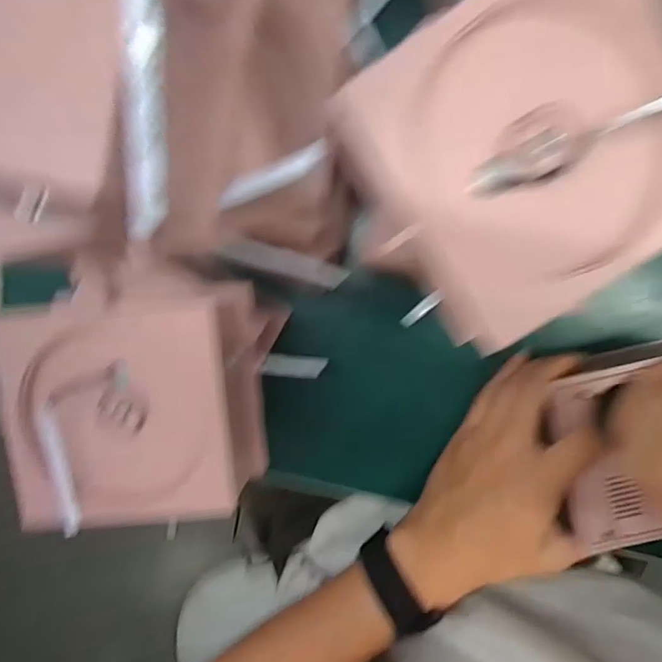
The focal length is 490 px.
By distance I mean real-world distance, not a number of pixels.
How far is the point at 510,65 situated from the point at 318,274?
0.377ft

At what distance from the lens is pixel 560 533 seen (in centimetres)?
29.2

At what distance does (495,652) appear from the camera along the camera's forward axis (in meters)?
0.29

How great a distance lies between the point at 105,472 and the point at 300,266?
5.41 inches

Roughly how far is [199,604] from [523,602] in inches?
37.21

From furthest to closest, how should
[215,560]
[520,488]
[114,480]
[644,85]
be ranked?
1. [215,560]
2. [520,488]
3. [114,480]
4. [644,85]

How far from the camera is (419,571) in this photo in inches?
11.76

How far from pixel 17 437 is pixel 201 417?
0.285ft

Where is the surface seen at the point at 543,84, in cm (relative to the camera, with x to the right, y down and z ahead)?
(7.4, -8.5, 16.3)

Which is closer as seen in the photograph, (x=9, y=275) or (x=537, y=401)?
(x=537, y=401)

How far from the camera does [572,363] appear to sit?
0.29 m

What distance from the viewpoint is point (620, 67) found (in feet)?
0.52

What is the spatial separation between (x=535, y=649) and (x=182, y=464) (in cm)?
24.5

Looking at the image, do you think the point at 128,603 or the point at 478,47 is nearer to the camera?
the point at 478,47

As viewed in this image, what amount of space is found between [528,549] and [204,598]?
99.2cm

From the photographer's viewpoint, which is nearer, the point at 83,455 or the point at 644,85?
the point at 644,85

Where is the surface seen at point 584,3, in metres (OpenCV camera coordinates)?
(0.084, -0.108, 0.156)

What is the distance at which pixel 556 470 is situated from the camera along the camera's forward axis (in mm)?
276

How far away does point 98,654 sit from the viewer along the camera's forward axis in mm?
1106

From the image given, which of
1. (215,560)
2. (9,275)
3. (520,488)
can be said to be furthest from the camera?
(215,560)

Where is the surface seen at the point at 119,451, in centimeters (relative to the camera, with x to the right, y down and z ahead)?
(-10.1, 5.9, 24.6)

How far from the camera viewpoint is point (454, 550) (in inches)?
11.41

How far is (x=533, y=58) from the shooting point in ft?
0.53
